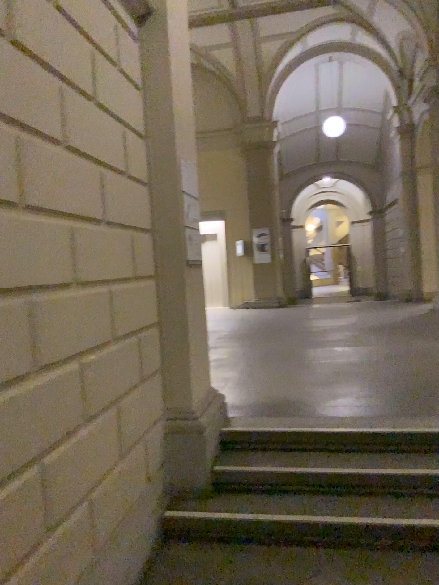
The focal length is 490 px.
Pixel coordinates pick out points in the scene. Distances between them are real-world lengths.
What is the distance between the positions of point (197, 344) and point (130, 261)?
34.7 inches

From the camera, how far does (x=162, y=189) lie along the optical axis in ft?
10.2

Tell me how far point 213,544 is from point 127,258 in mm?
1610

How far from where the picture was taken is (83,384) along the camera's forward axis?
2037 mm

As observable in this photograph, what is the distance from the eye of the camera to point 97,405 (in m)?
2.16

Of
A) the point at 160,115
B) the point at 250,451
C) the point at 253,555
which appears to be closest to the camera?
the point at 253,555

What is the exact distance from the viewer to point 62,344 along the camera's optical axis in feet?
6.17

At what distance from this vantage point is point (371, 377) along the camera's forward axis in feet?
14.5

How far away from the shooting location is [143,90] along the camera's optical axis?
9.55 ft

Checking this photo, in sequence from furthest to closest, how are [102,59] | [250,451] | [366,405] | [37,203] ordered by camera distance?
[366,405]
[250,451]
[102,59]
[37,203]

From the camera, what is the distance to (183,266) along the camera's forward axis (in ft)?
10.6

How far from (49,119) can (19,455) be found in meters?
1.20

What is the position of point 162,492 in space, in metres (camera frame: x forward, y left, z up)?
(2.92, 0.34, -1.18)

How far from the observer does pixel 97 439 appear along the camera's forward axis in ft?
7.04

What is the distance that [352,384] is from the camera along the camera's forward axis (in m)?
4.28

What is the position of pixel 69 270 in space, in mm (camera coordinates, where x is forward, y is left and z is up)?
(1964, 597, 88)

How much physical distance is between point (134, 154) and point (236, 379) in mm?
2598

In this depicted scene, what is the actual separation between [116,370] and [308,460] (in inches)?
57.3

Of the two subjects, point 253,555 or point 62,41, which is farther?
point 253,555

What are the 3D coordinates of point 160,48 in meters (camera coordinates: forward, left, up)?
(3.06, 0.37, 1.53)

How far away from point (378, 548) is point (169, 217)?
7.27 feet

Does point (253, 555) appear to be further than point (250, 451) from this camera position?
No

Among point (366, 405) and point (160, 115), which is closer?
point (160, 115)
